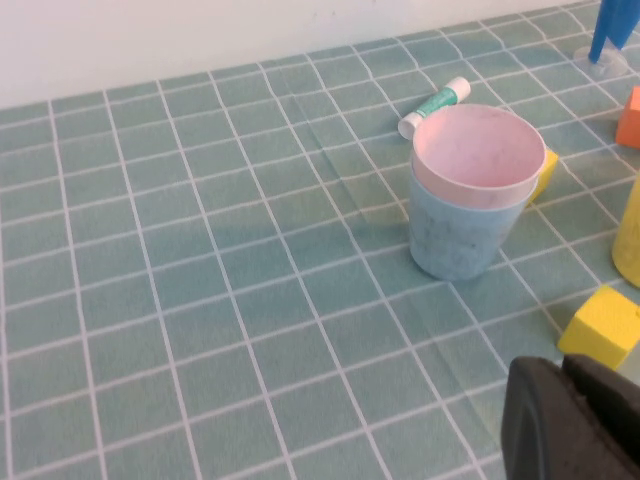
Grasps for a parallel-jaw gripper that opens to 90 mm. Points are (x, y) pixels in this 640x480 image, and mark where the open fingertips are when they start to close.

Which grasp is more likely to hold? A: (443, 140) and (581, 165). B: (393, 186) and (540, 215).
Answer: B

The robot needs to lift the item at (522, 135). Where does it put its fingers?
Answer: [[400, 164], [544, 195]]

